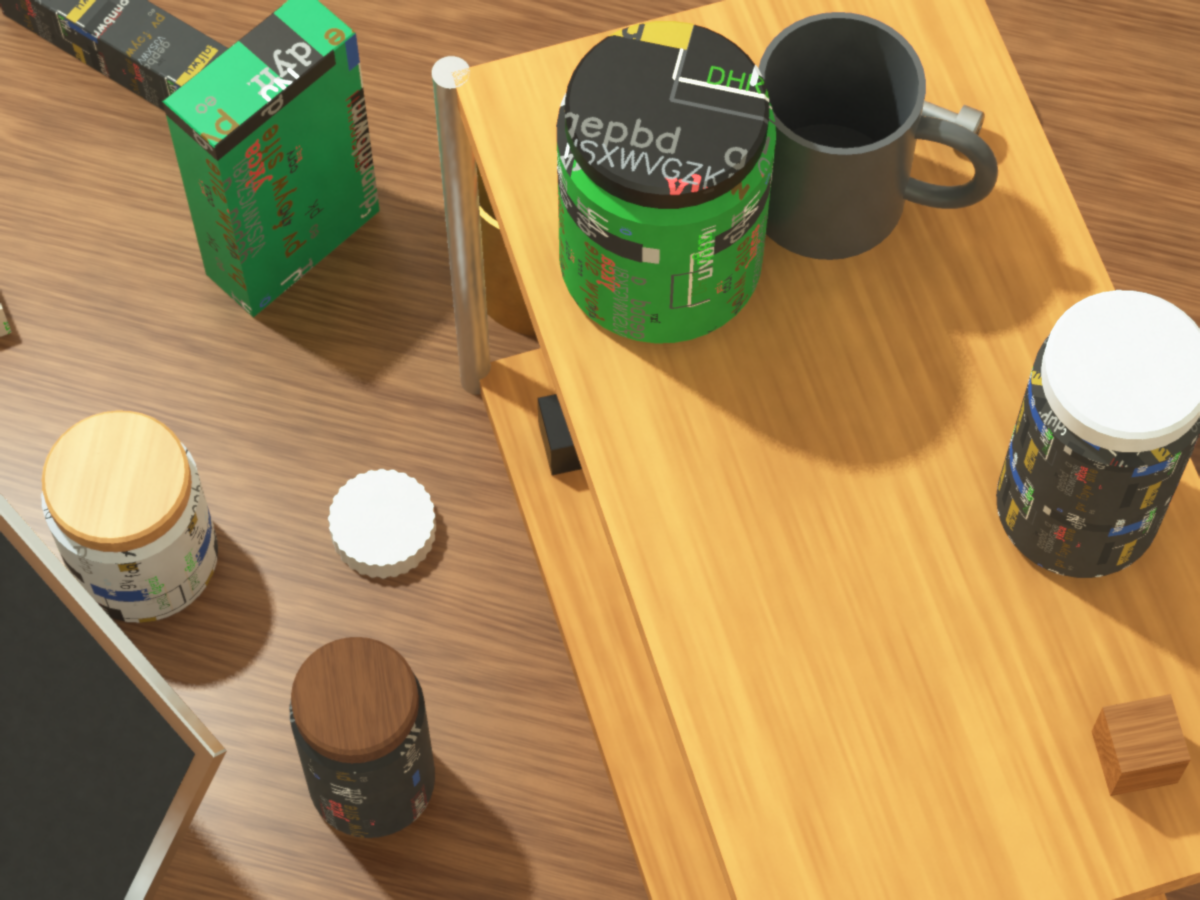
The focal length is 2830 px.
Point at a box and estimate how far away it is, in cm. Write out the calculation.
Pixel: (275, 152)
Opposite edges: (193, 221), (362, 85)
Size in the image = √((362 − 193)² + (221 − 85)²) = 217 px
Physical size ≈ 11.9 cm
Distance = focal length × physical size / size in the image = 2830 × 11.9 / 217 = 155.2 cm
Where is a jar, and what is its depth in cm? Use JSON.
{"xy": [129, 515], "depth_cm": 139.4}
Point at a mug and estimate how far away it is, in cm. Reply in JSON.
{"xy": [853, 106], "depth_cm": 123.7}
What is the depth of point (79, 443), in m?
1.41
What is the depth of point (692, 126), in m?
1.11
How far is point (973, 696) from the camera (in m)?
1.14
